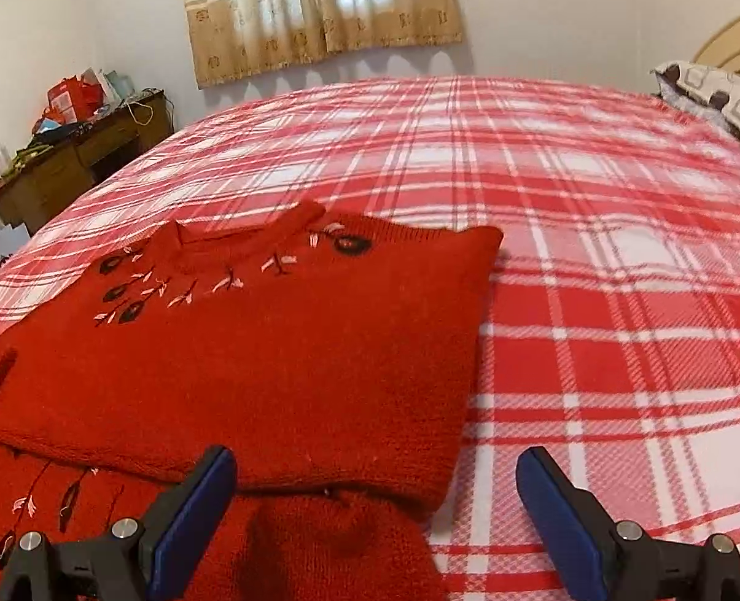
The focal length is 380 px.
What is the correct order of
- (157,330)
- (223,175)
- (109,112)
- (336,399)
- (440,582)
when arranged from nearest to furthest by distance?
(440,582) → (336,399) → (157,330) → (223,175) → (109,112)

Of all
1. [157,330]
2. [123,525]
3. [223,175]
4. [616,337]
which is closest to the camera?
[123,525]

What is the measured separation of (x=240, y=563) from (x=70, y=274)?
0.431 metres

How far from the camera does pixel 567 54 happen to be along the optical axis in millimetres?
1421

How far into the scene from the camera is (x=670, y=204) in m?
0.261

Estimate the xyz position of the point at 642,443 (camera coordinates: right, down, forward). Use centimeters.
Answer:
(11.4, 5.6, 11.9)

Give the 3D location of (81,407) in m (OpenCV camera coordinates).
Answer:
(-0.171, 0.057, 0.169)

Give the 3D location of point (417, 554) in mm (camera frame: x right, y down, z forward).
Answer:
(15, 77, 97)

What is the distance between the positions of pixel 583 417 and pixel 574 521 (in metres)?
0.080

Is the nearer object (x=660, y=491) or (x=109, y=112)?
(x=660, y=491)

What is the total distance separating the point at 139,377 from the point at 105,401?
0.026m

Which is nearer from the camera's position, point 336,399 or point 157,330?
point 336,399

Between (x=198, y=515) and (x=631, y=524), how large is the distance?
0.349 feet

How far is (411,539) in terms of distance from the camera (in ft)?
0.330

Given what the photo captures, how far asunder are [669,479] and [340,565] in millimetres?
131

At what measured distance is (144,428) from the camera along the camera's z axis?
5.83 inches

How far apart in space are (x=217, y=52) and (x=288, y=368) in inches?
89.99

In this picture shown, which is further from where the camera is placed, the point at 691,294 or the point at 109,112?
the point at 109,112

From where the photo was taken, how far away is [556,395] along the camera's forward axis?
0.146 meters

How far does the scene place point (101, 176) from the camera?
1697mm

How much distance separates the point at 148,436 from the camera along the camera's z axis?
0.144m

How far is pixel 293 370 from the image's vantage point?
159mm

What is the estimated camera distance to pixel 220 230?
12.29 inches
